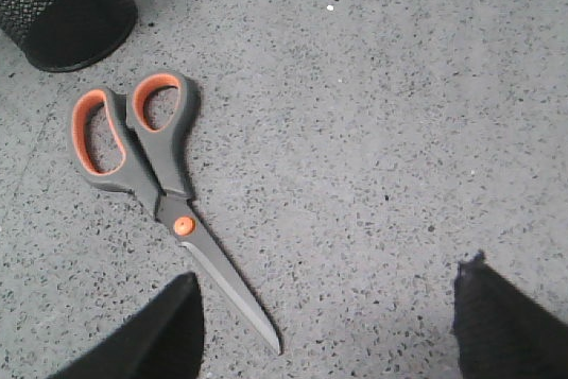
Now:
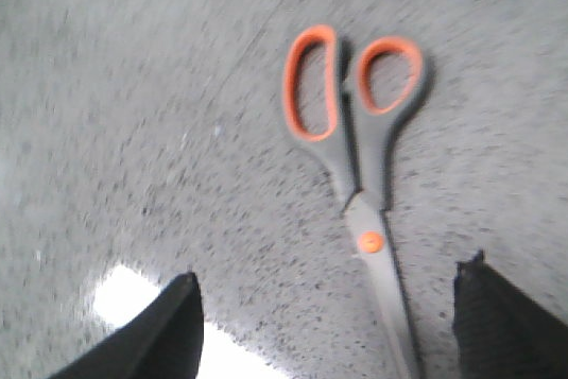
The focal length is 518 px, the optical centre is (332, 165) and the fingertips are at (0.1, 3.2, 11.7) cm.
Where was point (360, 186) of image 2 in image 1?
[163, 189]
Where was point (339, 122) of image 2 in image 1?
[128, 149]
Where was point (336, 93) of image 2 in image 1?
[120, 130]
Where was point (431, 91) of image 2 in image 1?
[201, 103]
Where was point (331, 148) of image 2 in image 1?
[128, 171]
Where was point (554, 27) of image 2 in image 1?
[275, 27]
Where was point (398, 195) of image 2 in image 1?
[199, 185]
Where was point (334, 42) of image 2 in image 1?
[108, 95]
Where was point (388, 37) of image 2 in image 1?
[150, 75]
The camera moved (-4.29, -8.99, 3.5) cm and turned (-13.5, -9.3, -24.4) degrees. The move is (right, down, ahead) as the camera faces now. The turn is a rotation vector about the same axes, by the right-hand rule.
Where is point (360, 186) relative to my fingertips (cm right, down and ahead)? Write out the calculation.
Match in image 1: (163, 189)
Lens distortion: small
Without the rotation = (163, 189) rotated by (13.5, 9.3, 24.4) degrees = (277, 16)
Disparity in y = 16 - 186 = -170 px
Pixels from centre = 16 - 165 = -149 px
Depth = (focal length * move down - pixels from centre * move ahead) / disparity = (518 * (-8.99) - (-149) * 3.5) / (-170) = (-4656.82 - (-521.5)) / (-170) = -4135.32 / (-170) = 24.3 cm
Right of the camera = (x - centre x) * depth / focal length = (360 - 332) * 24.3 / 518 = 1.3 cm
Down from the camera = (y - centre y) * depth / focal length = (186 - 165) * 24.3 / 518 = 1.0 cm
From the fingertips = (right, down, depth) - fingertips = (1.3, 1.0, 24.3) - (0.1, 3.2, 11.7) = (1.2, -2.2, 12.6) cm
Between the fingers? no
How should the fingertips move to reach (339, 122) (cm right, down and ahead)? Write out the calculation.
Match in image 1: (128, 149)
Lens distortion: small
Without the rotation = (128, 149) rotated by (13.5, 9.3, 24.4) degrees = (260, -37)
Disparity in y = -37 - 122 = -159 px
Pixels from centre = -37 - 165 = -202 px
Depth = (focal length * move down - pixels from centre * move ahead) / disparity = (518 * (-8.99) - (-202) * 3.5) / (-159) = (-4656.82 - (-707)) / (-159) = -3949.82 / (-159) = 24.8 cm
Right of the camera = (x - centre x) * depth / focal length = (339 - 332) * 24.8 / 518 = 0.3 cm
Down from the camera = (y - centre y) * depth / focal length = (122 - 165) * 24.8 / 518 = -2.1 cm
From the fingertips = (right, down, depth) - fingertips = (0.3, -2.1, 24.8) - (0.1, 3.2, 11.7) = (0.2, -5.3, 13.1) cm
Between the fingers? no
